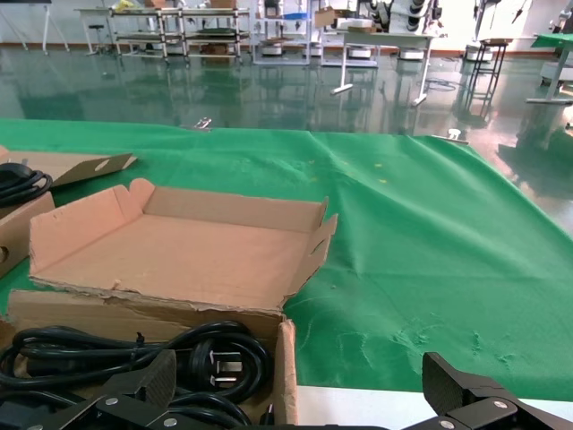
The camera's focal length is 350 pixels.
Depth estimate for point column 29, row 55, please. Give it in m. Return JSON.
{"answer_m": 5.17}
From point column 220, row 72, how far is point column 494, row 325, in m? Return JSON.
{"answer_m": 4.70}
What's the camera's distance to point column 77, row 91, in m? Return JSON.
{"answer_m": 3.85}
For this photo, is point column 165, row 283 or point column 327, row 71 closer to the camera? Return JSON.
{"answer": "point column 165, row 283"}
